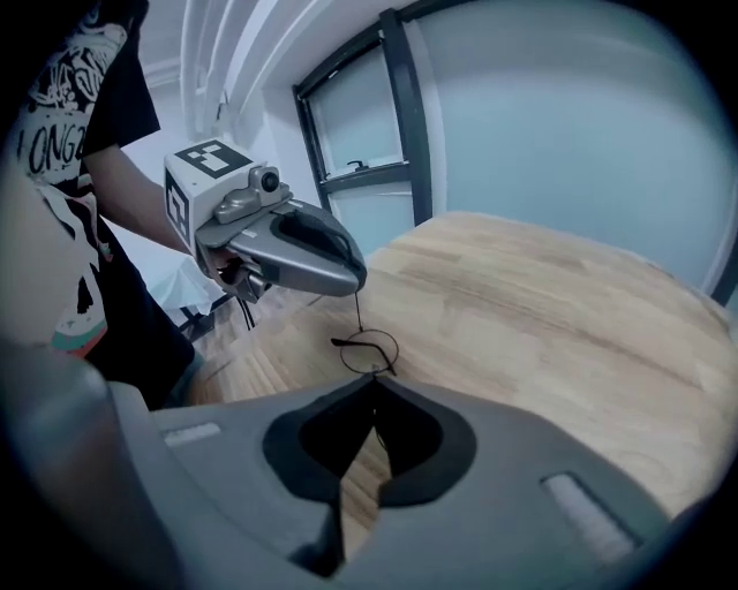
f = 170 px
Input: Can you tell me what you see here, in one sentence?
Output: A person in a black printed T-shirt holds a grey gripper with a marker cube on it over a table, with a pair of thin-framed glasses between it and my own gripper.
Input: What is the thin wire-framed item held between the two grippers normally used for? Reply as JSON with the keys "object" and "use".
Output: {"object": "glasses", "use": "worn on the face to help someone see more clearly"}
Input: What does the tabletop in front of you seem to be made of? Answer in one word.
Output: Wood
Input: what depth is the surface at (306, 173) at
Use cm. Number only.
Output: 122.9
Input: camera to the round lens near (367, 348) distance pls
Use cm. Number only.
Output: 16.5
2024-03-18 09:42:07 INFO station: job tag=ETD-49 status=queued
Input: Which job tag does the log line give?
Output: The job tag in the log line is ETD-49.
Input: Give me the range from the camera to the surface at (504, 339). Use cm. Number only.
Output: 14.1
